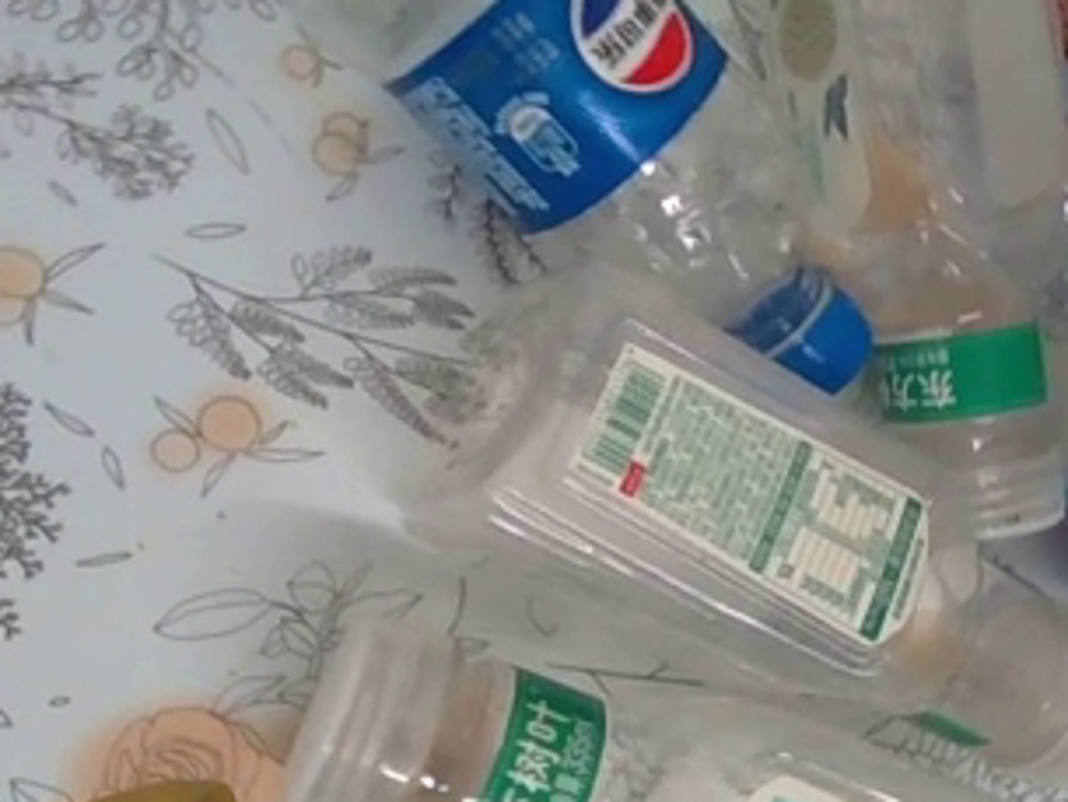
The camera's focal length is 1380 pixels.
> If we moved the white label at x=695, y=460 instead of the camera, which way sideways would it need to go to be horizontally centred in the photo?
left
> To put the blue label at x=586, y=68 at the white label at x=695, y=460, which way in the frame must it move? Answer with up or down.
down
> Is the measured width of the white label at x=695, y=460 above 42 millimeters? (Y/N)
N
